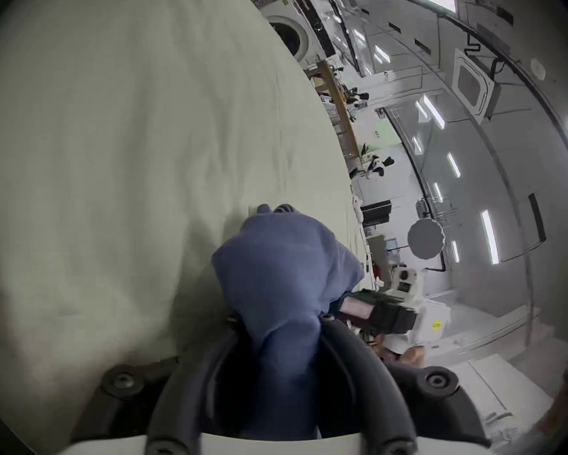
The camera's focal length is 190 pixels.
how far away is the spot at pixel (342,70) from the spot at pixel (392,97)
(Unit: meters)

2.02 m

Which is the closer of the two, the spot at pixel (314,72) or the spot at pixel (342,70)?

The spot at pixel (314,72)

Estimate the distance that separates the spot at pixel (343,109) and the spot at pixel (407,78). (Unit: meters)

5.98 m

How much further away from here is the spot at pixel (407,78) than the spot at pixel (343,109)? (Unit: meters)

2.69 m

How far away does the spot at pixel (392,97) sit from the point where this was shot? (Unit: meters)

5.10 m

For this image, determine the depth of the spot at pixel (414,79). (Unit: meters)

4.22 m

I want to know how far the spot at pixel (314,72) is from the spot at pixel (414,79). (Unit: meters)

6.42 m

